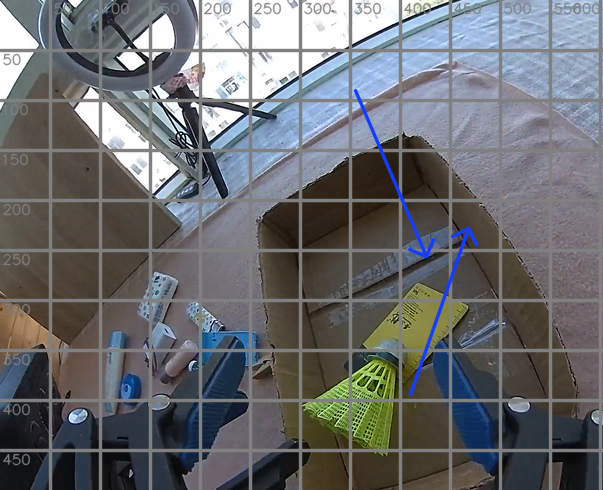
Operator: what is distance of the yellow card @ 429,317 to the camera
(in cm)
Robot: Seen from the camera, the yellow card @ 429,317 lies at a depth of 21.5 centimetres.
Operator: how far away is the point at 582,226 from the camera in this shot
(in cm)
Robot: The camera depth at the point at 582,226 is 17.5 centimetres.
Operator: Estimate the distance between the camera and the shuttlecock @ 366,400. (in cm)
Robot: The image puts the shuttlecock @ 366,400 at a depth of 17.2 centimetres.
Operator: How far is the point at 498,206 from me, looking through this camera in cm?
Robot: Seen from the camera, the point at 498,206 lies at a depth of 23.2 centimetres.
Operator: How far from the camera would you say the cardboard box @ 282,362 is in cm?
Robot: The camera sees the cardboard box @ 282,362 at a depth of 20.9 centimetres.
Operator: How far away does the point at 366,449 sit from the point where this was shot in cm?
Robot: The camera depth at the point at 366,449 is 18.8 centimetres.
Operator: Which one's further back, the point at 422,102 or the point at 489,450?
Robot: Between the point at 422,102 and the point at 489,450, the one lying at greater depth is the point at 422,102.
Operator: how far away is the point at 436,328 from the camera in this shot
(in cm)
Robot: The distance from the camera to the point at 436,328 is 20.7 centimetres.
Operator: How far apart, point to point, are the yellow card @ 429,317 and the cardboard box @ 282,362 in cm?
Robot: The estimated distance from the cardboard box @ 282,362 to the yellow card @ 429,317 is 11.5 centimetres.
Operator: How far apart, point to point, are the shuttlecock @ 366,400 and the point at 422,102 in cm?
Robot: Measured in 3D, the distance from the shuttlecock @ 366,400 to the point at 422,102 is 36.7 centimetres.
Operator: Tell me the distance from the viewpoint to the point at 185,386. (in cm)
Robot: The point at 185,386 has a depth from the camera of 8.1 centimetres.
